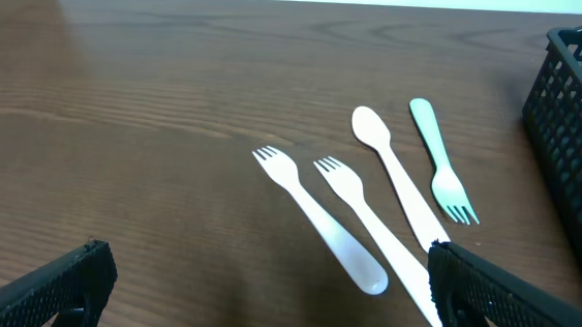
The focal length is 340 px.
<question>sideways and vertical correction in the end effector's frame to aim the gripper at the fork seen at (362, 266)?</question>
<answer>6.8 cm to the right, then 11.0 cm down</answer>
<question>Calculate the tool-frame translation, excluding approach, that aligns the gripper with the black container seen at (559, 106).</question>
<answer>24.6 cm to the right, then 2.4 cm down</answer>
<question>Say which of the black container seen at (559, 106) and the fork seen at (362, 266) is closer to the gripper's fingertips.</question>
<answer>the fork</answer>
